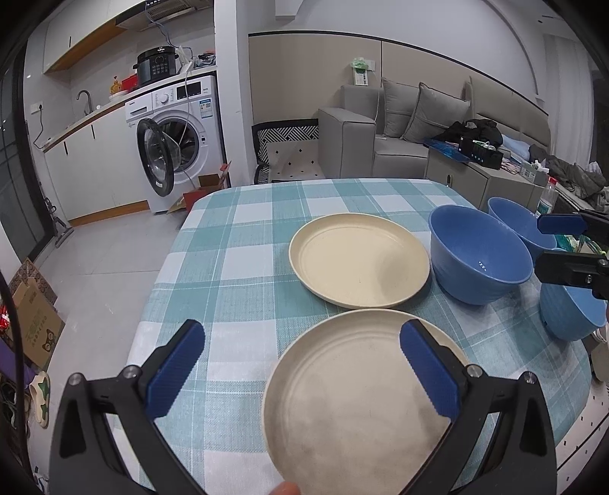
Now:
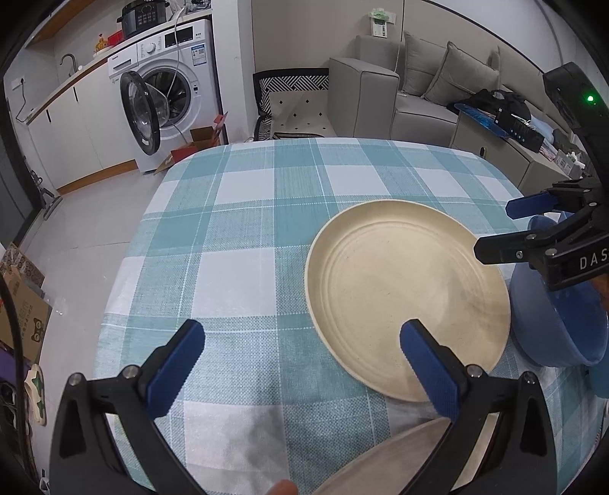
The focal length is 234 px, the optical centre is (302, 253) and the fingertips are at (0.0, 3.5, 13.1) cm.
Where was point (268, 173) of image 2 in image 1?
[268, 206]
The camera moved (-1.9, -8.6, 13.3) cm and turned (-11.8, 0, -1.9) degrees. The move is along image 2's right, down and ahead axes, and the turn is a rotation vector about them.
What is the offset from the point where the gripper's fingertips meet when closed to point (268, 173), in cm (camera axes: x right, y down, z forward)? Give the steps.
Same point in image 1: (268, 206)
Lens distortion: small
Without the rotation = (268, 206) rotated by (11.8, 0, 1.9) degrees = (268, 152)
Parallax in y = 152 - 173 = -21 px
Pixels from centre = 152 - 253 = -101 px
Depth = (focal length × move down - pixels from centre × move ahead) / parallax = (234 × (-8.6) - (-101) × 13.3) / (-21) = (-2012.4 - (-1343.3)) / (-21) = -669.1 / (-21) = 31.9 cm
Right of the camera ≈ -4.8 cm
Down from the camera ≈ -11.4 cm
From the fingertips = (right, down, depth) - fingertips = (-4.8, -11.4, 31.9) - (0.0, 3.5, 13.1) = (-4.8, -14.9, 18.8) cm
Between the fingers? no
